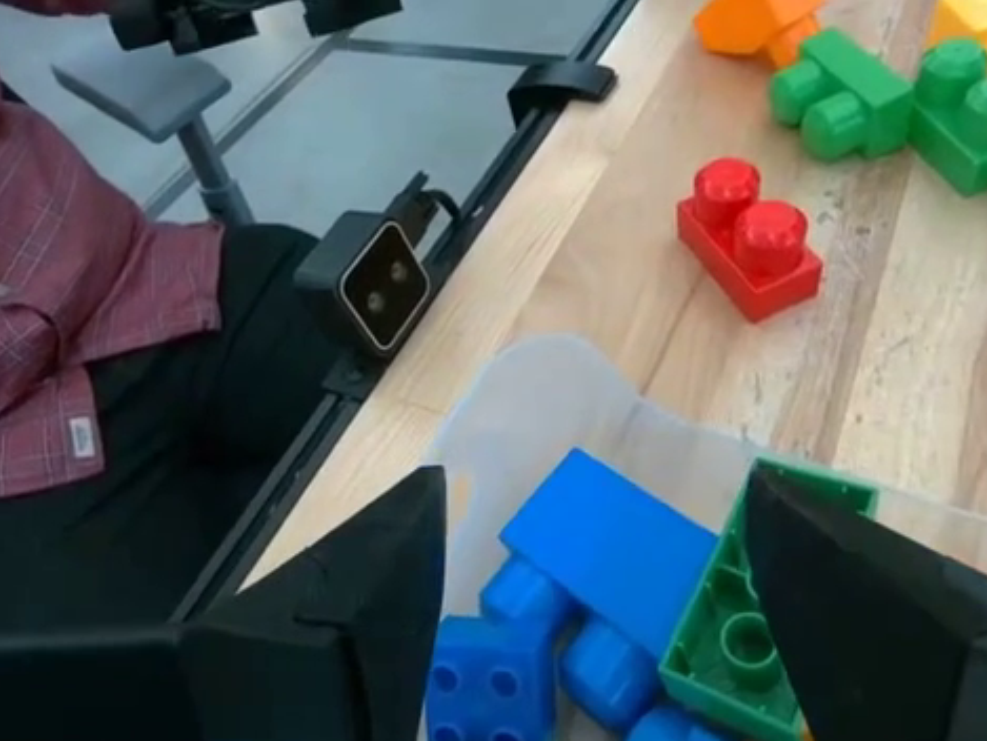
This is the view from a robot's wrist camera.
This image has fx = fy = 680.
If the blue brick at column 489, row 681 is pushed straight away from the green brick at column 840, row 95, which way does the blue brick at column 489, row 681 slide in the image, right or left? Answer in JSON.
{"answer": "left"}
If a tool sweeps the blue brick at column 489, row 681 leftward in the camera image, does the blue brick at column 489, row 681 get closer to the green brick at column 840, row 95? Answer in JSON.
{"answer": "no"}
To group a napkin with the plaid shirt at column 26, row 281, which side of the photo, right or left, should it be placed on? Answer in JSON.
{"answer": "left"}
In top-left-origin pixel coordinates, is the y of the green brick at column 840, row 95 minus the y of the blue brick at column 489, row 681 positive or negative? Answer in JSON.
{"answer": "negative"}
